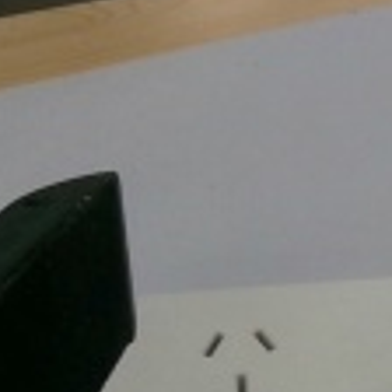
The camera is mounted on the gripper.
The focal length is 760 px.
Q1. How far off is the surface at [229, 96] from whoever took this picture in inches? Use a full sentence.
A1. From the viewpoint of this photo, the surface at [229, 96] is 13.5 in away.

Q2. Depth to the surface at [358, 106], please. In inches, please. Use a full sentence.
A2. Measured from the camera, the surface at [358, 106] is 13.1 in away.

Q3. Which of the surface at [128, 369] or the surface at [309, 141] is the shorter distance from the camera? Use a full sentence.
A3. The nearer to the camera, of the surface at [128, 369] and the surface at [309, 141], is the surface at [128, 369].

